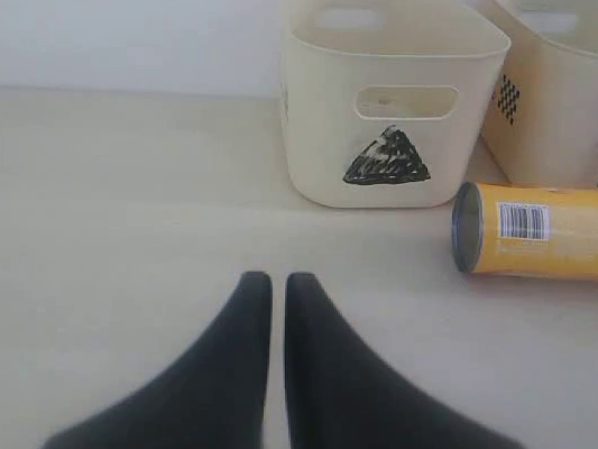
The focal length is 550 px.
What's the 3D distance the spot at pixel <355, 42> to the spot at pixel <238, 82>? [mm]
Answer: 153 mm.
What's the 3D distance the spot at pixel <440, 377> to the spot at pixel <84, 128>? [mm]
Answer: 450 mm.
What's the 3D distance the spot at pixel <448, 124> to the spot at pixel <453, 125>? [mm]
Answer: 6 mm.
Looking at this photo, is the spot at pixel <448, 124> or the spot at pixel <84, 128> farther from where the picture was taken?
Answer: The spot at pixel <84, 128>.
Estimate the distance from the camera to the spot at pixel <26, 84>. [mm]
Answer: 674 mm.
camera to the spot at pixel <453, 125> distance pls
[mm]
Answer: 445 mm.
